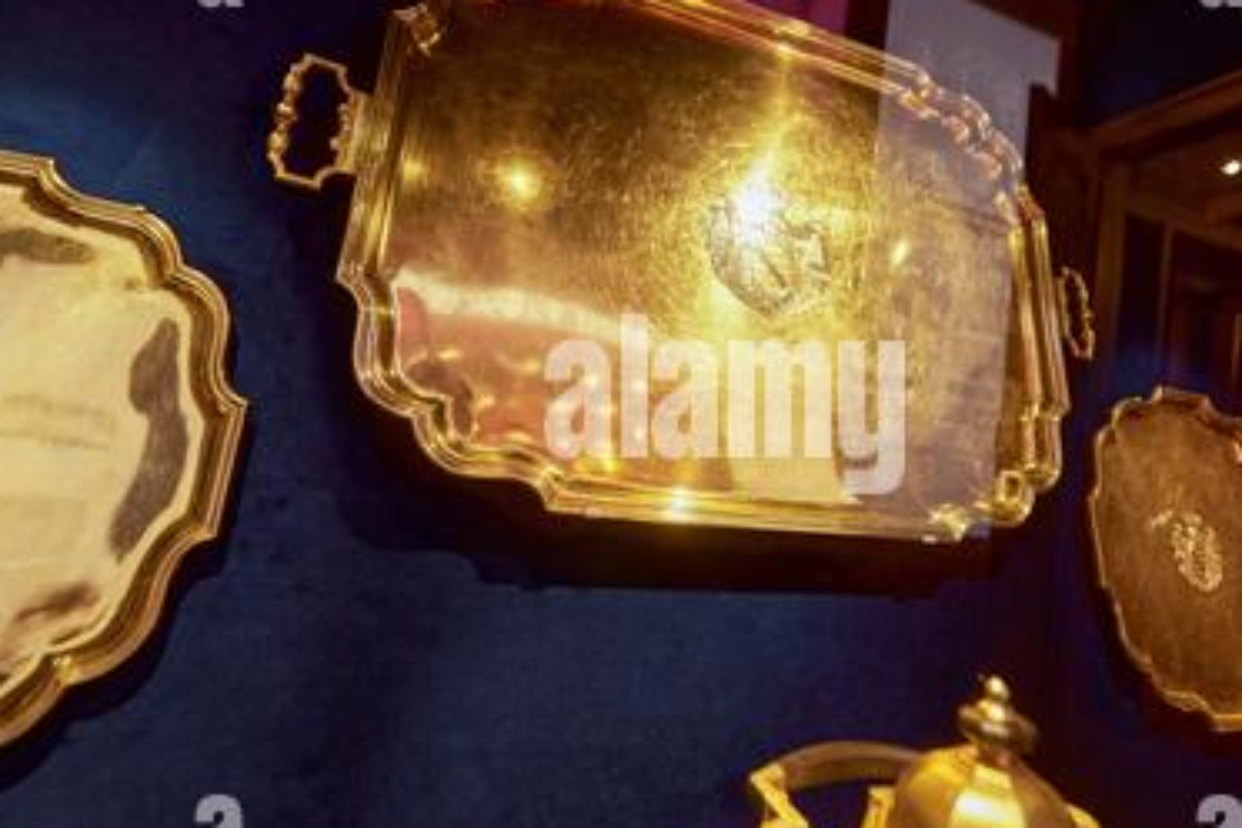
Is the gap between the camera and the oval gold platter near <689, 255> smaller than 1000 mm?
Yes.
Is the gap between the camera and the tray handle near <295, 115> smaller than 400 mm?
No.
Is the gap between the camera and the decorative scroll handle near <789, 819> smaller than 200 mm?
No.
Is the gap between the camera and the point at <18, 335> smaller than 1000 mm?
Yes.
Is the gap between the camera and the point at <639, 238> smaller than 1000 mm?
Yes.
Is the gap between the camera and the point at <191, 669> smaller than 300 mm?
No.
